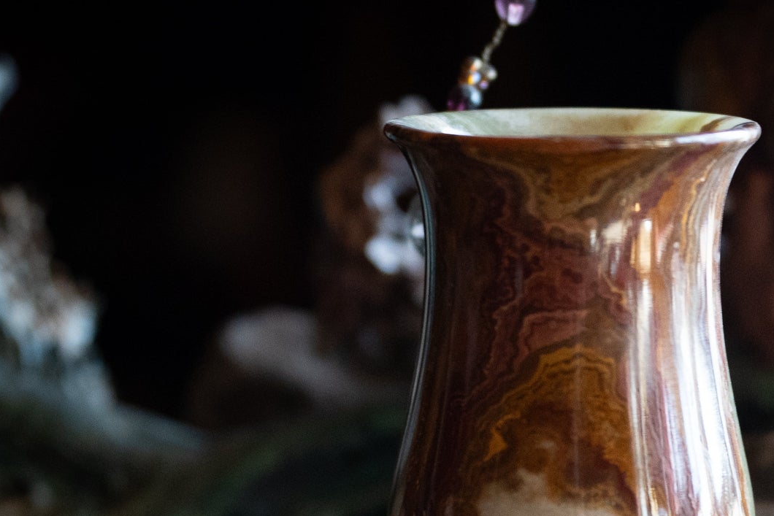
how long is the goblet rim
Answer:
0.066 m.
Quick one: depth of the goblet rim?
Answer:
0.439 m.
